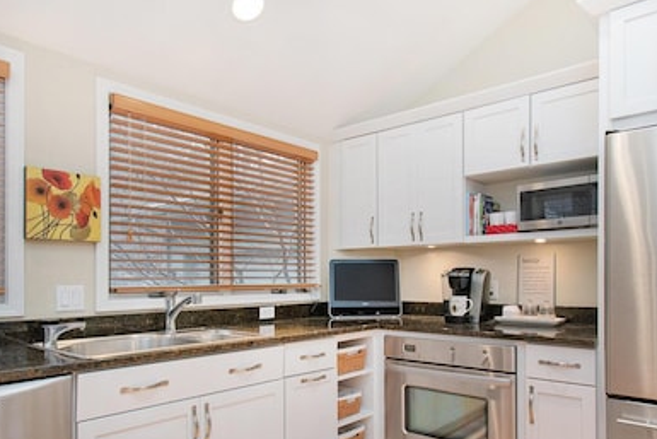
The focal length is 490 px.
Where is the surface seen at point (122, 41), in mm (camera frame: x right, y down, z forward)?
(-958, -818, 2390)

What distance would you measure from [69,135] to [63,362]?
45.1 inches

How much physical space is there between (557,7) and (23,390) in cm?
330

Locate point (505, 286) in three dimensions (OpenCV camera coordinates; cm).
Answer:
(112, 42, 302)

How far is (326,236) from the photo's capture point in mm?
3599

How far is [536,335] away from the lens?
2.29 meters

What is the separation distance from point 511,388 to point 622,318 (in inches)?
25.1

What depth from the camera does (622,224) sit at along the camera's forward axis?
6.60ft

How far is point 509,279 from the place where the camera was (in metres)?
3.00

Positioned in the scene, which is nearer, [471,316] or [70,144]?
[70,144]

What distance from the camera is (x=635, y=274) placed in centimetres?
196

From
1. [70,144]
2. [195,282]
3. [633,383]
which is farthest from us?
[195,282]

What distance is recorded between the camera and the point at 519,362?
2331 millimetres

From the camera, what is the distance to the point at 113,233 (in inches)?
96.4

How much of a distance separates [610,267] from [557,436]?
83cm

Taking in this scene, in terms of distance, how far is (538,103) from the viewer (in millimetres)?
2674

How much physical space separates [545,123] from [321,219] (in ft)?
5.32

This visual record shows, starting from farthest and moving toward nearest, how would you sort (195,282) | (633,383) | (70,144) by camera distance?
(195,282), (70,144), (633,383)

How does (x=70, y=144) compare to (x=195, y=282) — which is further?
(x=195, y=282)

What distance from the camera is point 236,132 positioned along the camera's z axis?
9.91 ft

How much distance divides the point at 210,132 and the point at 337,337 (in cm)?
137

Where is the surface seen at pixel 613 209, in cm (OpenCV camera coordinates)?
(121, -4, 204)

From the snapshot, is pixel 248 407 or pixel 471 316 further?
pixel 471 316
